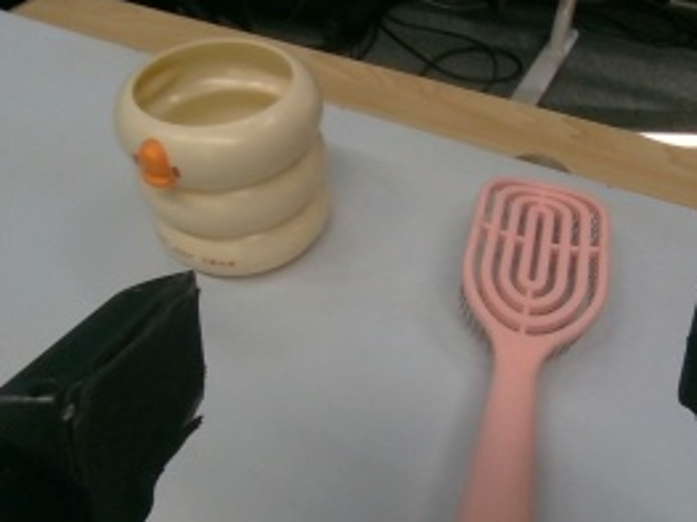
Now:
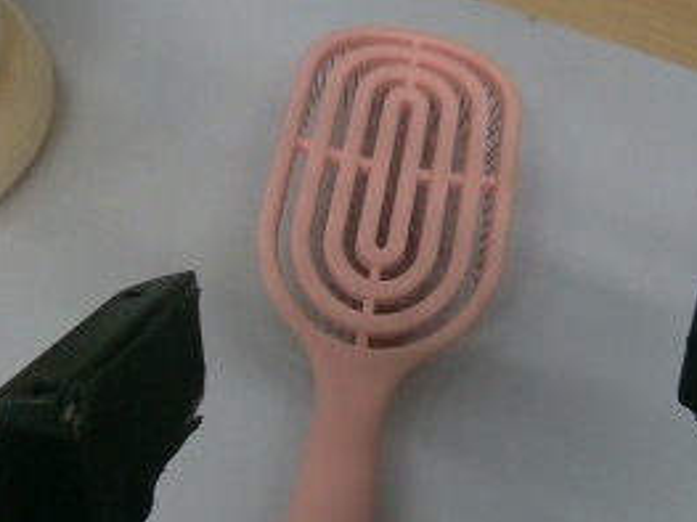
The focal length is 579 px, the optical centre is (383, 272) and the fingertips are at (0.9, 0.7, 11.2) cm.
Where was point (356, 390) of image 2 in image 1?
[520, 359]
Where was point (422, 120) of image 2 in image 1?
[551, 221]
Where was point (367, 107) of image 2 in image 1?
[518, 212]
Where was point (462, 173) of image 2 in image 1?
[577, 246]
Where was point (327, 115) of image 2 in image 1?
[497, 214]
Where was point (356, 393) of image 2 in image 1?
[520, 361]
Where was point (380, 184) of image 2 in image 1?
[529, 249]
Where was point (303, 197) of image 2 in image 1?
[487, 251]
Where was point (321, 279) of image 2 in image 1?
[499, 294]
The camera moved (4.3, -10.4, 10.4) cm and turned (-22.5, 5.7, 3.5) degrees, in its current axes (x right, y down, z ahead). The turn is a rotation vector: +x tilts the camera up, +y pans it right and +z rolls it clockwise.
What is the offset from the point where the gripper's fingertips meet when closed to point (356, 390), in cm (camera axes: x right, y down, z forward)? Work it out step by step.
Match in image 1: (520, 359)
Lens distortion: small
Corrected for the turn = (520, 359) rotated by (22.5, -5.7, -3.5) degrees = (460, 122)
Shift in y = 122 - 390 = -268 px
Pixels from centre = 122 - 272 = -150 px
Depth = (focal length × move down - pixels from centre × move ahead) / shift = (579 × (-10.4) - (-150) × 10.4) / (-268) = (-6021.6 - (-1560)) / (-268) = -4461.6 / (-268) = 16.6 cm
Right of the camera = (x - centre x) × depth / focal length = (356 - 383) × 16.6 / 579 = -0.8 cm
Down from the camera = (y - centre y) × depth / focal length = (390 - 272) × 16.6 / 579 = 3.4 cm
From the fingertips = (right, down, depth) - fingertips = (-0.8, 3.4, 16.6) - (0.9, 0.7, 11.2) = (-1.7, 2.7, 5.4) cm
Between the fingers? no
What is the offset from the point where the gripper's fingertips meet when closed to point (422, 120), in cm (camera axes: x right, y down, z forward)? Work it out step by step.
Match in image 1: (551, 221)
Lens distortion: small
Corrected for the turn = (551, 221) rotated by (22.5, -5.7, -3.5) degrees = (495, -35)
Shift in y = -35 - 120 = -155 px
Pixels from centre = -35 - 272 = -307 px
Depth = (focal length × move down - pixels from centre × move ahead) / shift = (579 × (-10.4) - (-307) × 10.4) / (-155) = (-6021.6 - (-3192.8)) / (-155) = -2828.8 / (-155) = 18.3 cm
Right of the camera = (x - centre x) × depth / focal length = (422 - 383) × 18.3 / 579 = 1.2 cm
Down from the camera = (y - centre y) × depth / focal length = (120 - 272) × 18.3 / 579 = -4.8 cm
From the fingertips = (right, down, depth) - fingertips = (1.2, -4.8, 18.3) - (0.9, 0.7, 11.2) = (0.3, -5.5, 7.1) cm
Between the fingers? no
